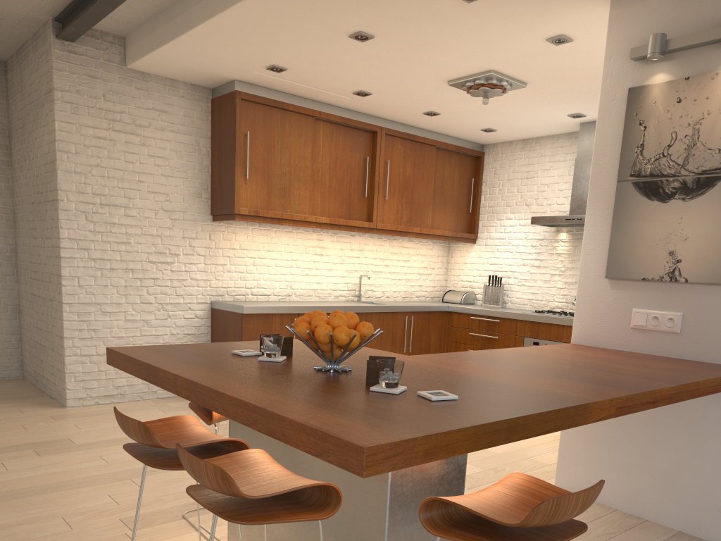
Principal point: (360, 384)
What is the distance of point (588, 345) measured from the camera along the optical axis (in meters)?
3.61

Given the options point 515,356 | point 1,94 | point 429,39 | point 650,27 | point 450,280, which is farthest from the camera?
point 450,280

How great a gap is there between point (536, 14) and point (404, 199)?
10.3 feet

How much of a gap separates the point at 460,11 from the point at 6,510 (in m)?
3.74

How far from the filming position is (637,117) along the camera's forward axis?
326cm

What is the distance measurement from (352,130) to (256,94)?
3.72ft

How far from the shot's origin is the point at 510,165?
7.10 m

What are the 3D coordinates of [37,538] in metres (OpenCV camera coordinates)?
(-1.49, 0.71, 2.84)

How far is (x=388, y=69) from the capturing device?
474 cm

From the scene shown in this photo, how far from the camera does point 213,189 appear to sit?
18.5ft

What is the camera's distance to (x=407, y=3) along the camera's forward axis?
3.55 metres

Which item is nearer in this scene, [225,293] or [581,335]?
[581,335]

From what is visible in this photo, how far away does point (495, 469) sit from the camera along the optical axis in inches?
164

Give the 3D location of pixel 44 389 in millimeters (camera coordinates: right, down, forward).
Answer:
(-2959, 46, 5739)

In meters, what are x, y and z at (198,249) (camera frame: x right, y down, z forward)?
(-1.51, -1.27, 5.72)

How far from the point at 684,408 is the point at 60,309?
15.2 ft

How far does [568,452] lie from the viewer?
3772 millimetres

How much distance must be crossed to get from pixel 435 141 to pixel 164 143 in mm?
2984

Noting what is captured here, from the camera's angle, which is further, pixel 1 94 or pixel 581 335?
pixel 1 94

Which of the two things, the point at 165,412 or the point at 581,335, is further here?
the point at 165,412

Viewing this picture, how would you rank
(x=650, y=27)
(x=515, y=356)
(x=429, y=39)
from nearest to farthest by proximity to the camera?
1. (x=515, y=356)
2. (x=650, y=27)
3. (x=429, y=39)

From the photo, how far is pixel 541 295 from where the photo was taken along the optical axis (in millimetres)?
6927

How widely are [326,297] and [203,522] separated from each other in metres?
4.05
